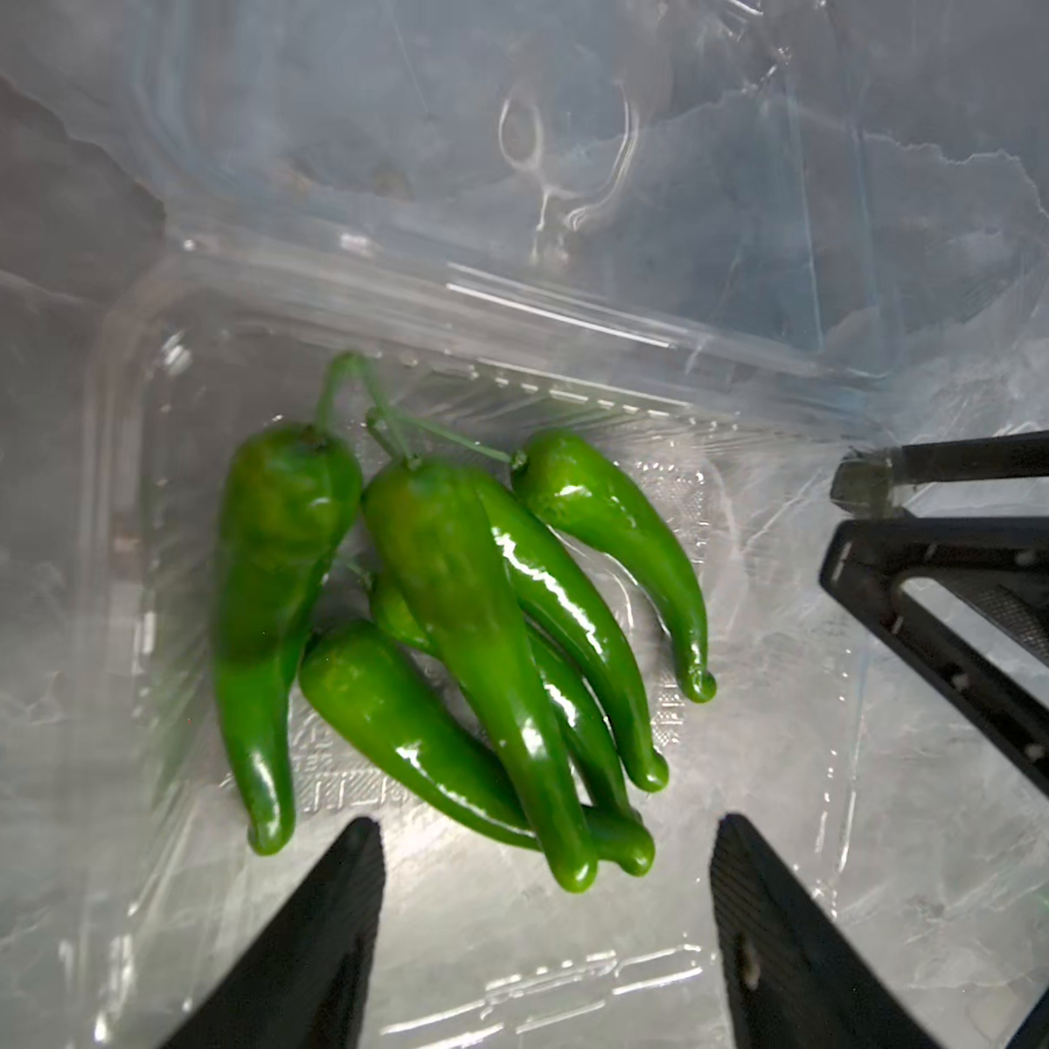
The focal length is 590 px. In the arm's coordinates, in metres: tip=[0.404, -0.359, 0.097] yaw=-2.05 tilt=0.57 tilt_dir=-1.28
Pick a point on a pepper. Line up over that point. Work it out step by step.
Pepper: at (573, 489)
Going straight down, the gripper lands at: (478, 739)
Gap right in the picture: about 0.026 m
Gap up in the picture: about 0.052 m
Picture right, in the arm's axes = (cos(yaw), sin(yaw)) = (cos(-2.05), sin(-2.05)) = (-0.461, -0.887)
Picture up, in the arm's axes = (-sin(yaw), cos(yaw)) = (0.887, -0.461)
Move = gap right * picture right + gap up * picture up = 0.026 * (-0.461, -0.887) + 0.052 * (0.887, -0.461) = (0.034, -0.047) m
Target = tip + move = (0.404, -0.359) + (0.034, -0.047) = (0.438, -0.406) m
Length of the move = sqrt(0.034^2 + (-0.047)^2) = 0.058 m
Lined up to begin with (within 0.02 m)? 0.058 >= 0.02, so no
